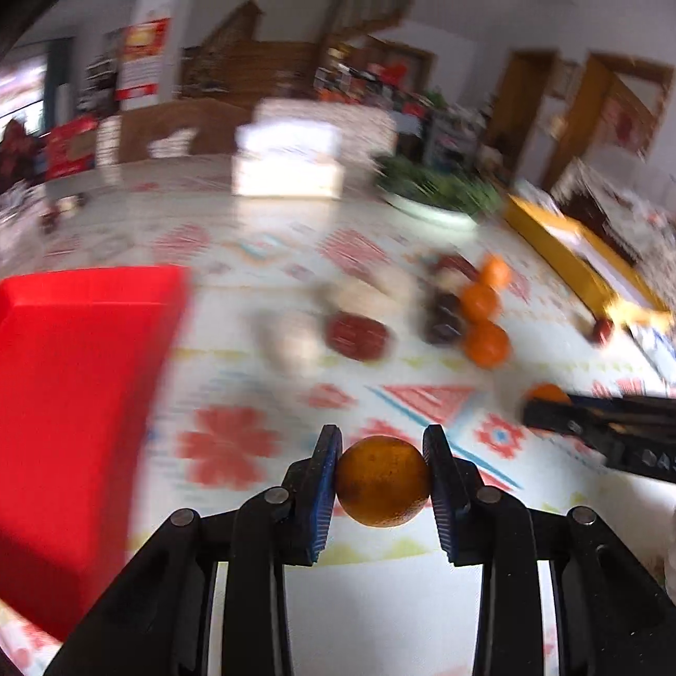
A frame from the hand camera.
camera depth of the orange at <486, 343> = 21.7cm
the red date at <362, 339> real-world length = 4.0cm
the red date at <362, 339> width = 2.7cm
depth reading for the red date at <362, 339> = 19.5cm
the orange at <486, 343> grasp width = 3.4cm
